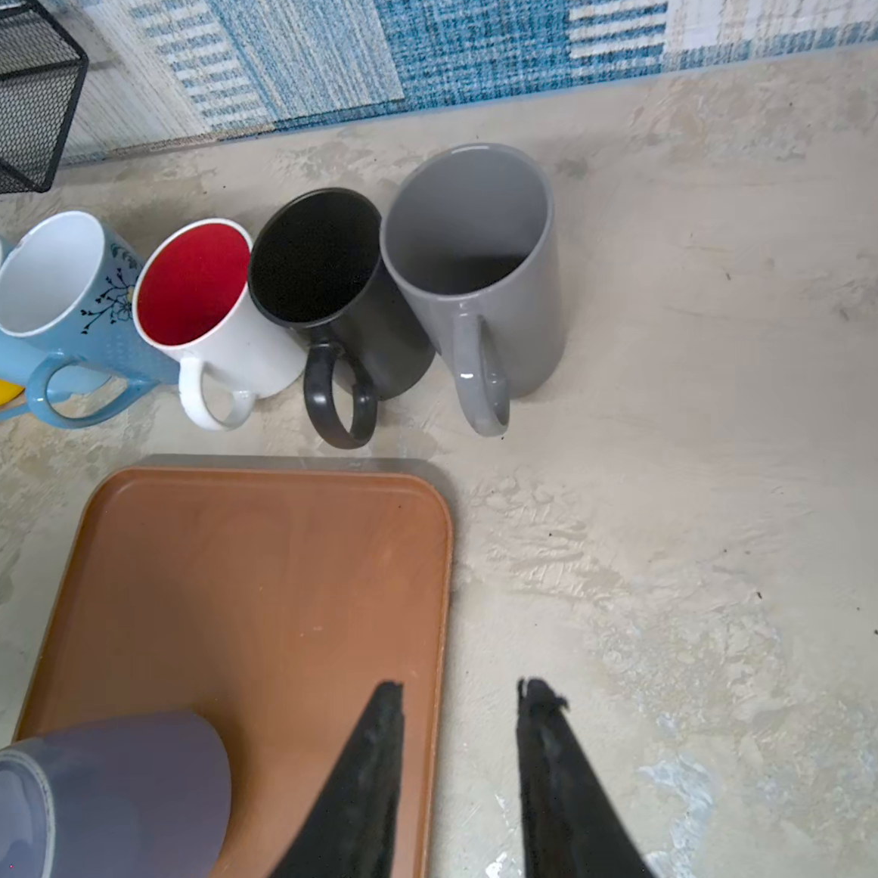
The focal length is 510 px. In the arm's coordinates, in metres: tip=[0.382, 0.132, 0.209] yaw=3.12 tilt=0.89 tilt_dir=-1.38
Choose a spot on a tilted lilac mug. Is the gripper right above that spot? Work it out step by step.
Tilted lilac mug: pixel (97, 788)
Where the gripper would land: (548, 676)
Error right in the picture: about -0.186 m
Error up in the picture: about -0.038 m
Picture right, in the arm's axes = (cos(yaw), sin(yaw)) = (cos(3.12), sin(3.12)) = (-1.000, 0.022)
Picture up, in the arm's axes = (-sin(yaw), cos(yaw)) = (-0.022, -1.000)
Move = error right * picture right + error up * picture up = -0.186 * (-1.000, 0.022) + (-0.038) * (-0.022, -1.000) = (0.187, 0.034) m
New position = tip + move = (0.382, 0.132) + (0.187, 0.034) = (0.569, 0.166) m
Length of the move = sqrt(0.187^2 + 0.034^2) = 0.190 m
Lined up (within 0.02 m)? 0.190 >= 0.02, so no
